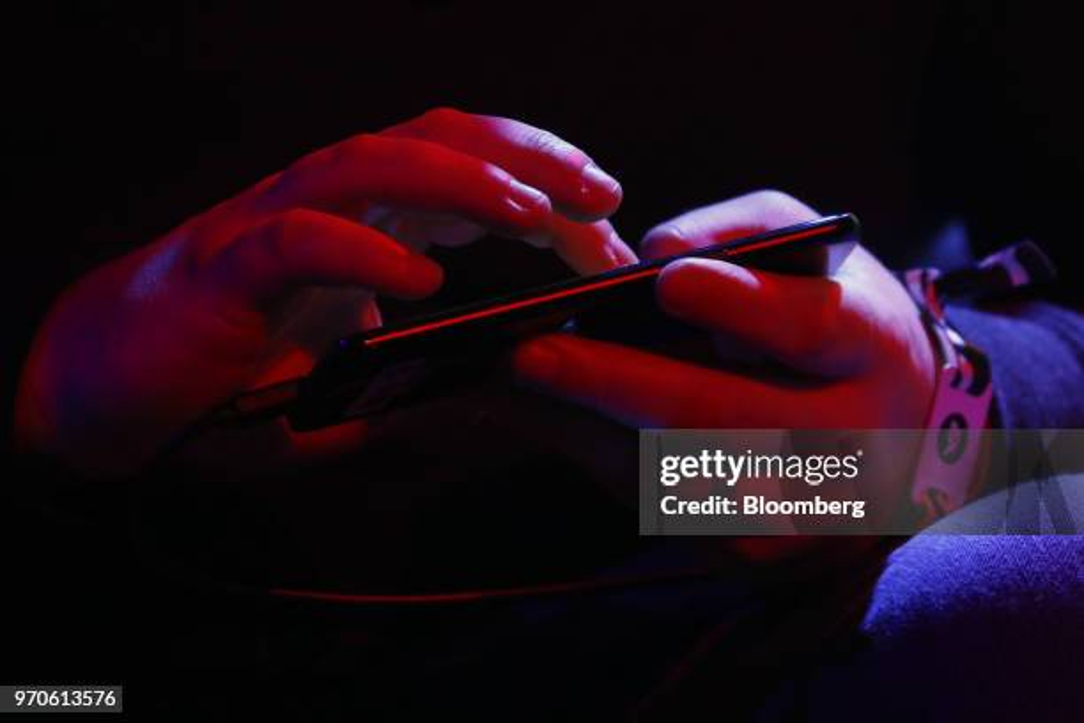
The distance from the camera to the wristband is 33.8 cm.
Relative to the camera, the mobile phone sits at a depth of 25.1 cm.
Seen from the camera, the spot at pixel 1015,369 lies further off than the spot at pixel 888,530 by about 6.5 cm.
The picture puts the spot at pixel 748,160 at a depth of 45.5 cm.
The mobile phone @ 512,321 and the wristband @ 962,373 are 15.9 cm apart.
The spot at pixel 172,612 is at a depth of 35.3 cm.
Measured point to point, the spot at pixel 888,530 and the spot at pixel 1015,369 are 10.1 cm apart.
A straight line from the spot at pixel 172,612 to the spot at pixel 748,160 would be 27.4 cm long.
